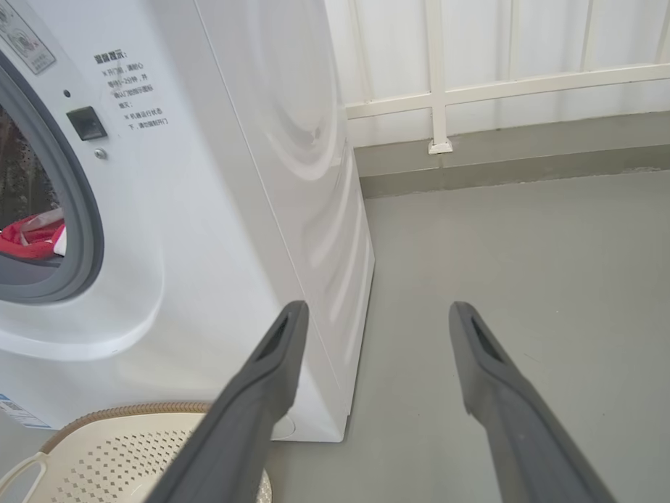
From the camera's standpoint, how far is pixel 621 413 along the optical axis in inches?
16.61

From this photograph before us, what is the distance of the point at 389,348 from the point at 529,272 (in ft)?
1.046

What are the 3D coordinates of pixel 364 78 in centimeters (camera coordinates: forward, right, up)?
(95.6, 8.2, 46.9)

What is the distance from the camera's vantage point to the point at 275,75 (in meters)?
0.340

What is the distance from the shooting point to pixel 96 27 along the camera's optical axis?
205mm

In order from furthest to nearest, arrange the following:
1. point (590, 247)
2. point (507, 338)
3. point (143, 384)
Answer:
point (590, 247) → point (507, 338) → point (143, 384)

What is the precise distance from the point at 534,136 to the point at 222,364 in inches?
39.64

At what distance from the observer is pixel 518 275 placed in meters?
0.661

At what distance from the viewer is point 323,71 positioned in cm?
49.5

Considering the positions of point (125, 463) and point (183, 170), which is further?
point (125, 463)

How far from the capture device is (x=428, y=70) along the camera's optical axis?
0.895m

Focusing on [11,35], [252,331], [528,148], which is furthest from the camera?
[528,148]

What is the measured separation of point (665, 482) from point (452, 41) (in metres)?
0.981

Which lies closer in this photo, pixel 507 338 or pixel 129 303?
pixel 129 303

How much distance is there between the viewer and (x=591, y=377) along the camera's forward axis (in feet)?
1.542

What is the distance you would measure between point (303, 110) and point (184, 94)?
8.05 inches

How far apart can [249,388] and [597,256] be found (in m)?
0.781

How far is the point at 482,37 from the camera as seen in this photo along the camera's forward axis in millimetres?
879

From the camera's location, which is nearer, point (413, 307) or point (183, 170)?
point (183, 170)

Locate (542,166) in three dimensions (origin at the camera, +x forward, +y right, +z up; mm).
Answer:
(880, 544, 223)

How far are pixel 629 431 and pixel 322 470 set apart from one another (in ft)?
1.309

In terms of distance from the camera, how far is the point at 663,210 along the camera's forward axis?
2.292 feet

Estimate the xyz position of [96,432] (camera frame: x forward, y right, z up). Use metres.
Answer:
(0.474, -0.308, -0.235)
